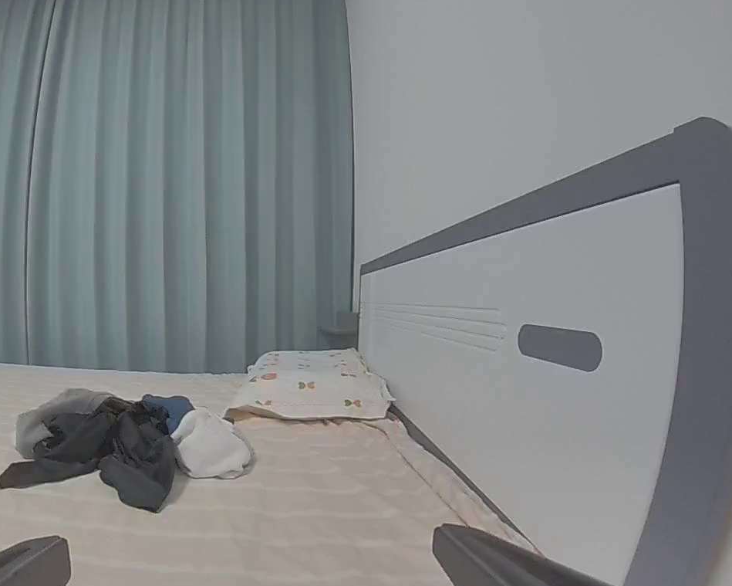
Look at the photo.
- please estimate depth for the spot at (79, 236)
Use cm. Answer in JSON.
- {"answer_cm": 165.1}
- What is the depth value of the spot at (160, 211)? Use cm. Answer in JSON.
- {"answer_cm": 175.9}
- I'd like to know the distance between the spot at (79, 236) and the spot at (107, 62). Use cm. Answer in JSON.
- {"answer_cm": 98.8}
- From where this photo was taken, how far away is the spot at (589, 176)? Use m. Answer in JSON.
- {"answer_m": 0.413}
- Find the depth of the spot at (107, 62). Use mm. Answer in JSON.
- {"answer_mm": 1696}
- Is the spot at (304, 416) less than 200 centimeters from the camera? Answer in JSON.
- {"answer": true}
